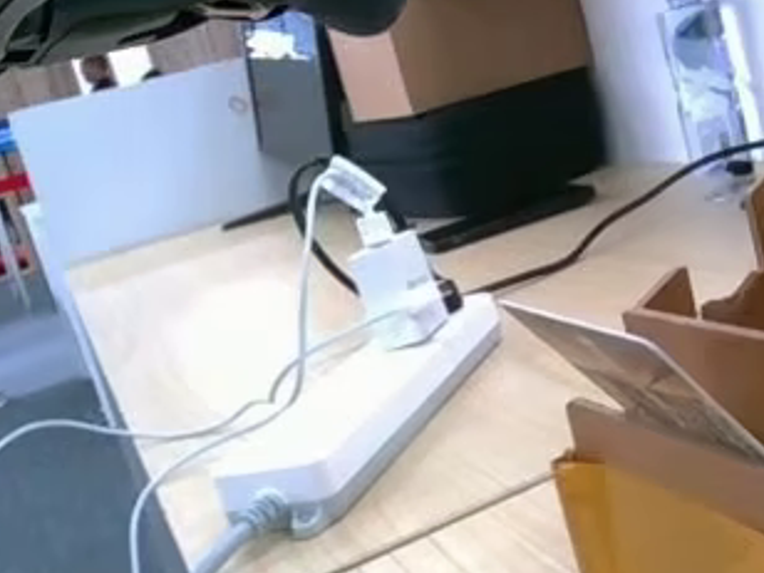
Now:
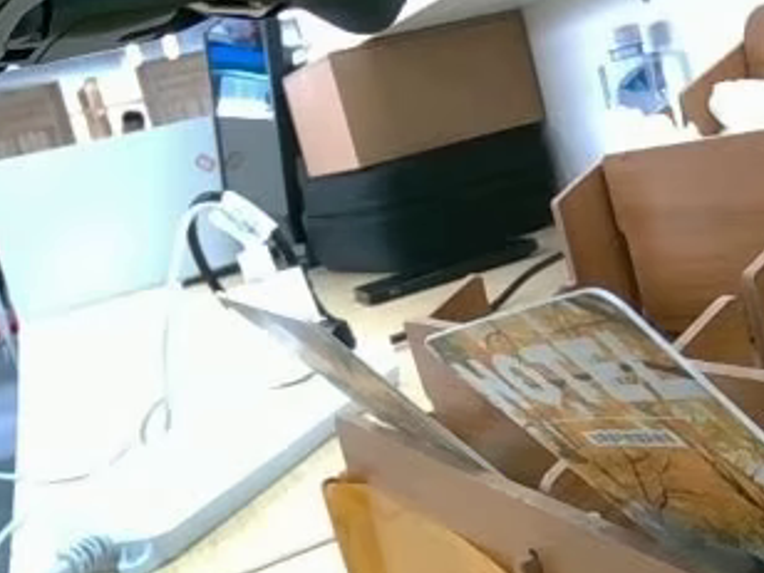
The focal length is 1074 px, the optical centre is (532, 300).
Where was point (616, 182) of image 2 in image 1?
out of view
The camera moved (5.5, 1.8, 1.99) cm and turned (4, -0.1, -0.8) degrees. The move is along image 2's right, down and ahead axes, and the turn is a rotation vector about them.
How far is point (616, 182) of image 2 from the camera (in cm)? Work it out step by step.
Match in image 1: out of view, so can't triangulate
Estimated depth ~ 28.0 cm
